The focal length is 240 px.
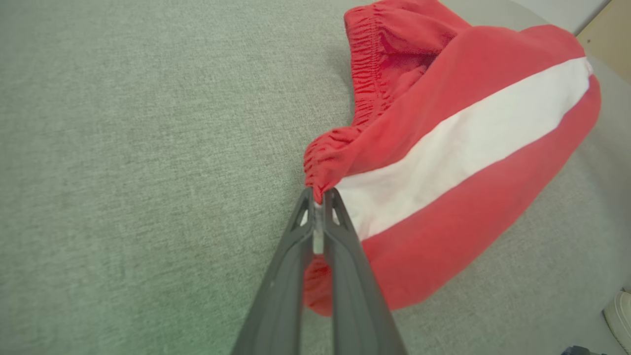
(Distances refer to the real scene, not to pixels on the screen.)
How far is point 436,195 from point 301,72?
4.96 inches

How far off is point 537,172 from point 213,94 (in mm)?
209

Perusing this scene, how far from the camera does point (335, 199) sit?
97 mm

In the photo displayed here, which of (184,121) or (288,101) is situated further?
(288,101)

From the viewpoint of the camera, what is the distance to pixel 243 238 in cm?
11.6

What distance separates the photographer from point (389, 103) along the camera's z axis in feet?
0.511

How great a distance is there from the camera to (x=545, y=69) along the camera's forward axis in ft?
0.532

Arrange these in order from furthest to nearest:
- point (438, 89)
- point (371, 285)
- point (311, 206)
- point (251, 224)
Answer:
point (438, 89), point (251, 224), point (311, 206), point (371, 285)

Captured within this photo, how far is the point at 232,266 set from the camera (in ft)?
0.361

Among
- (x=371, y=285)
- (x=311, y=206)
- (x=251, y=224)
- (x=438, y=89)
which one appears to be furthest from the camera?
(x=438, y=89)

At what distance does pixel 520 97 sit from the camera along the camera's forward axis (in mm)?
152

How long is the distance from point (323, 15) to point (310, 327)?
10.36 inches

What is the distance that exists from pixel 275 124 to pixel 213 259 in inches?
3.33

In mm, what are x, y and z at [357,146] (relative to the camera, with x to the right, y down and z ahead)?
(20, -21, 117)

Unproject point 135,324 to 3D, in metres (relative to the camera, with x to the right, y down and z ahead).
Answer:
(-0.073, 0.055, 0.093)

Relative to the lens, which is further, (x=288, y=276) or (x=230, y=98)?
(x=230, y=98)

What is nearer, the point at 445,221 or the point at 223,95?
the point at 445,221

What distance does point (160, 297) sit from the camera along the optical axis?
0.099 metres

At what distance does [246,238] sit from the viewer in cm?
11.6

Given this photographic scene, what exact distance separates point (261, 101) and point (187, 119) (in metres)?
0.046

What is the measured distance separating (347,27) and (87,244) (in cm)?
19.2

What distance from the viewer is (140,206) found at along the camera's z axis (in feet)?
0.365

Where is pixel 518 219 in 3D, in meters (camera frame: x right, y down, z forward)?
(0.143, 0.022, 0.165)
